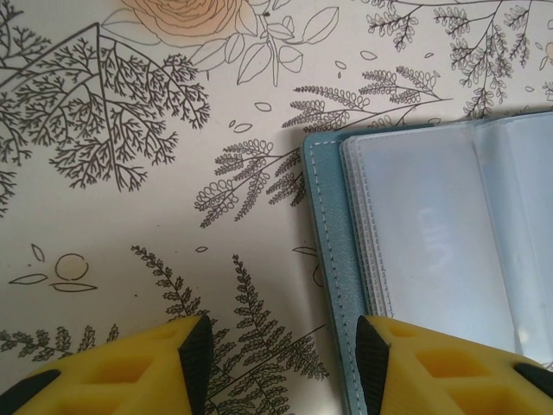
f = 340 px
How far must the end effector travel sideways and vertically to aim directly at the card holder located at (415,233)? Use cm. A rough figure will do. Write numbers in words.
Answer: right by four centimetres / up by two centimetres
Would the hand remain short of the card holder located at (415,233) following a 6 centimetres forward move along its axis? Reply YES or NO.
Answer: NO
